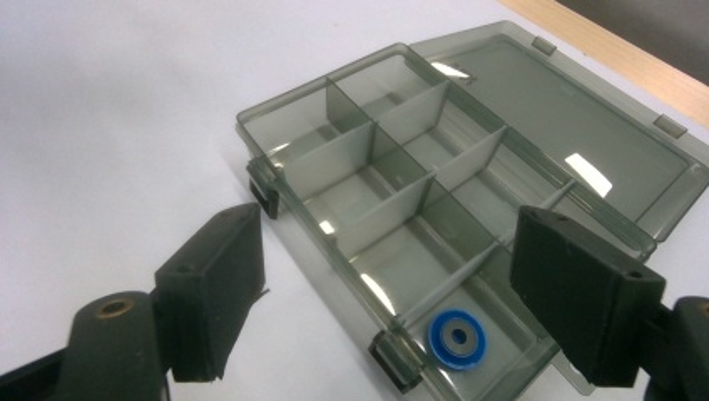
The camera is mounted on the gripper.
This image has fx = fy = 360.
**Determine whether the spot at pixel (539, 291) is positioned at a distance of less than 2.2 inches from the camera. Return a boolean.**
false

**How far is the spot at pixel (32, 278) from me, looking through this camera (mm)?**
193

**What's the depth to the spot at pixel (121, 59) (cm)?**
29.2

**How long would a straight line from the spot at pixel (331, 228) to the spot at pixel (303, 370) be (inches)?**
3.1

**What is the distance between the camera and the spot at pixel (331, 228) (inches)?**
8.6

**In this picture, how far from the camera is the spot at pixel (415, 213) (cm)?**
22.0

